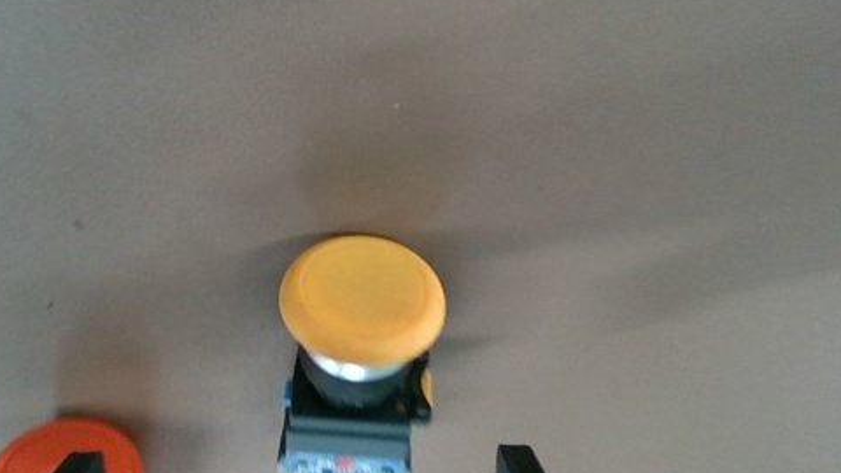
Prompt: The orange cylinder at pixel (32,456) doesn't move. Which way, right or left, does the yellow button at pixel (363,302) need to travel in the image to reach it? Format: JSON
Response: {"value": "left"}

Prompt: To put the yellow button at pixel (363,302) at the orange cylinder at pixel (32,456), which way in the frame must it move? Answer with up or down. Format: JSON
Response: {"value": "down"}

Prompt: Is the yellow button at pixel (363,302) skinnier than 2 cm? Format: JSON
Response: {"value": false}

